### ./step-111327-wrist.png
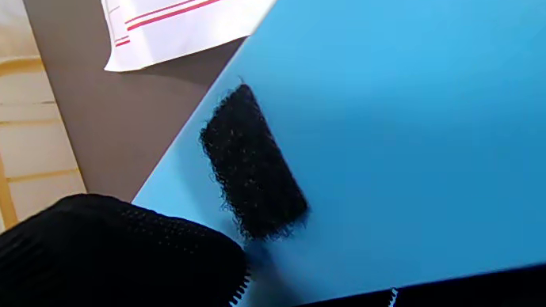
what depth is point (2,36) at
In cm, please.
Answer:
Approx. 41.6 centimetres
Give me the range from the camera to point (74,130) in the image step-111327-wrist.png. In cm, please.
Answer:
Approx. 37.1 centimetres
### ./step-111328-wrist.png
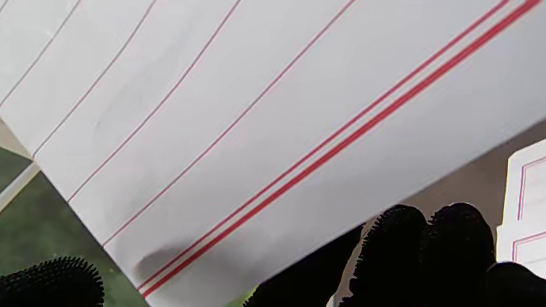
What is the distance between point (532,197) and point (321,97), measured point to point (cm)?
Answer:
Approx. 23.7 centimetres
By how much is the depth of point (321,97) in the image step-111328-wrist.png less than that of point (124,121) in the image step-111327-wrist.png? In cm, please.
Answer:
17.3 centimetres
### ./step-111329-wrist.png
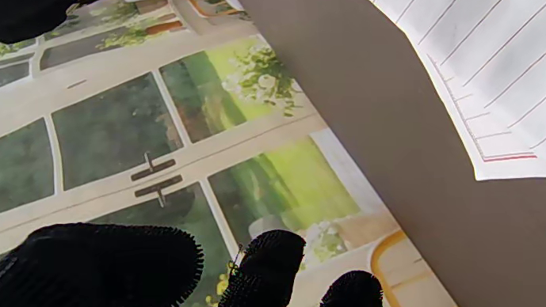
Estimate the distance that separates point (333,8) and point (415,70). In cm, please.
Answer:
Approx. 15.0 centimetres
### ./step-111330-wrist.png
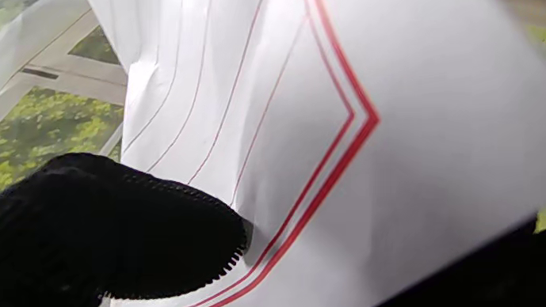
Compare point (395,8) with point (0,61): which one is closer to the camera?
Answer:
Point (395,8)
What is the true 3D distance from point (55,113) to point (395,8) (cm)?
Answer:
Approx. 63.9 centimetres
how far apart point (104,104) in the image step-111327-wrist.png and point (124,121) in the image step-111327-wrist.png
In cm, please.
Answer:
Approx. 3.0 centimetres
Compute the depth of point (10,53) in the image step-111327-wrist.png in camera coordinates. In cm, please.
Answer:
Approx. 41.6 centimetres
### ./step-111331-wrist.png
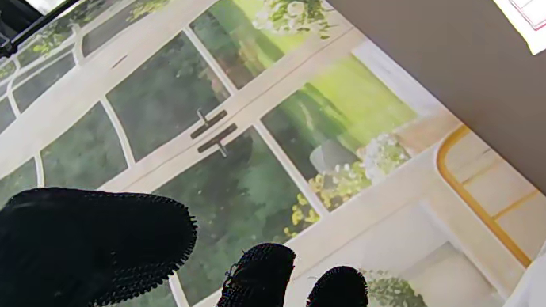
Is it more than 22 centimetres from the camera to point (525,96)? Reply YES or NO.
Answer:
YES
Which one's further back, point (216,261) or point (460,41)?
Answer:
Point (216,261)
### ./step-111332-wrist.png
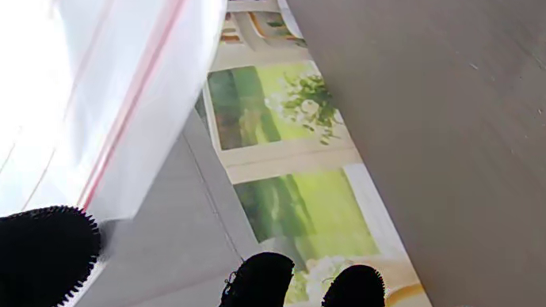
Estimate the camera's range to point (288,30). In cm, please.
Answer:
Approx. 93.6 centimetres
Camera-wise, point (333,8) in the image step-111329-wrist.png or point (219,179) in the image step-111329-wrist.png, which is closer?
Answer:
Point (333,8) in the image step-111329-wrist.png
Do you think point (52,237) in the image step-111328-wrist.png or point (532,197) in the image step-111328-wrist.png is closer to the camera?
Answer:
Point (532,197) in the image step-111328-wrist.png
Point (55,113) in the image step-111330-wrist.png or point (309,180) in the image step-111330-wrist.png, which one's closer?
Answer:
Point (309,180) in the image step-111330-wrist.png
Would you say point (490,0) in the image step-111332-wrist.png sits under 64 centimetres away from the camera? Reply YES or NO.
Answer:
YES
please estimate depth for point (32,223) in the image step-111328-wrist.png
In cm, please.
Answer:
Approx. 45.8 centimetres
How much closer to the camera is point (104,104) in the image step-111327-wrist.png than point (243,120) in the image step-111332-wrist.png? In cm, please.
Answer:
41.7 centimetres
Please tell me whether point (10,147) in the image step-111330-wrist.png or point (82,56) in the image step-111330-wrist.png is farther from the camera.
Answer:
Point (82,56) in the image step-111330-wrist.png
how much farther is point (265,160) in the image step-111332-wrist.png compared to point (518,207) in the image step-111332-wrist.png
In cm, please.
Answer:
Approx. 35.0 centimetres
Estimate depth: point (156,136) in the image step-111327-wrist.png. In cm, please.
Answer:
Approx. 24.0 centimetres
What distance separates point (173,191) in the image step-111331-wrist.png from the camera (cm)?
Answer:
Approx. 64.5 centimetres
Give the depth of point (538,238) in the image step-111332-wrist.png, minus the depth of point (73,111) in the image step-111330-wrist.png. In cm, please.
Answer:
-35.4 centimetres
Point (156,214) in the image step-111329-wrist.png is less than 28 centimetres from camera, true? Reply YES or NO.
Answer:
NO
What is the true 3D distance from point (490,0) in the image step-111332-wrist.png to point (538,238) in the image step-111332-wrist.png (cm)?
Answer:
Approx. 15.8 centimetres
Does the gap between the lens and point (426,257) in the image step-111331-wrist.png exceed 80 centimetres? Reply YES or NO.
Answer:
NO
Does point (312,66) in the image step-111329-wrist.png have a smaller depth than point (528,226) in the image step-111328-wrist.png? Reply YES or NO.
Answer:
NO
